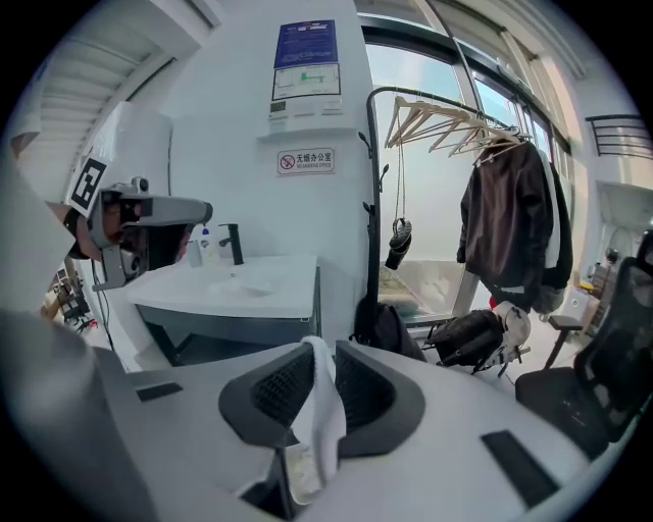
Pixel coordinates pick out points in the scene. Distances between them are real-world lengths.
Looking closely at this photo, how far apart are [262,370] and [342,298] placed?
71.1 centimetres

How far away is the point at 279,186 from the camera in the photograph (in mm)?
624

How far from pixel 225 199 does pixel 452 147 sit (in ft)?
4.085

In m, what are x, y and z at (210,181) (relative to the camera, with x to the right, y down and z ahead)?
(-0.588, -0.414, 0.612)

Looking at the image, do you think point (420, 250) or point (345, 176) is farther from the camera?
point (420, 250)

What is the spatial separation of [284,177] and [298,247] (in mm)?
319

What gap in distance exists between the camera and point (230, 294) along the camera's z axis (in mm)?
365

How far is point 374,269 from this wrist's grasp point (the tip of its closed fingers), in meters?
0.538

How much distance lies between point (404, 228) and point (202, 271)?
0.873 meters

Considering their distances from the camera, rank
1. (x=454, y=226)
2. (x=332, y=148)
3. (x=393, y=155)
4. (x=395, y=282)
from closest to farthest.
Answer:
(x=332, y=148) → (x=393, y=155) → (x=454, y=226) → (x=395, y=282)

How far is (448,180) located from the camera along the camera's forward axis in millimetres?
750

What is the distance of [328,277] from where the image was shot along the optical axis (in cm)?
73.0

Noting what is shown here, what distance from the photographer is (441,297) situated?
116.6 centimetres

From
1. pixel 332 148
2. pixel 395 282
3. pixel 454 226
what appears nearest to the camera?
pixel 332 148

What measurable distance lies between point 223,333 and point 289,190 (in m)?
0.593

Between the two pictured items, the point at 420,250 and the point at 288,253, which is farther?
the point at 420,250

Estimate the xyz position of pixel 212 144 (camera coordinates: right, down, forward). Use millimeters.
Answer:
(-579, -605, 550)

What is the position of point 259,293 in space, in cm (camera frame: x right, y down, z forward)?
(-17.6, 7.6, 37.8)

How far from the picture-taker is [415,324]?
43.42 inches

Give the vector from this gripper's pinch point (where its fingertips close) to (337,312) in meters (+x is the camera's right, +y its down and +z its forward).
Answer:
(0.058, 0.200, 0.673)

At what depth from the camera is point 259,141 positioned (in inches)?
21.59

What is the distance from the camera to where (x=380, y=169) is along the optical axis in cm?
52.4

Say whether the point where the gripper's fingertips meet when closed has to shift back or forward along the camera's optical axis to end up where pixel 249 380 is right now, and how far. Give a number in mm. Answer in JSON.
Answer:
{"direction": "back", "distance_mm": 53}

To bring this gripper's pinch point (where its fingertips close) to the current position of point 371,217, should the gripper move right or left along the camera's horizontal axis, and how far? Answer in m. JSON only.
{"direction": "right", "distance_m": 0.178}

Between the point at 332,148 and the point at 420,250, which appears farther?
the point at 420,250

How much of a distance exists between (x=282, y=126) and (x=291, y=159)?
147 millimetres

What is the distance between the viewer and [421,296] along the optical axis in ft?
3.851
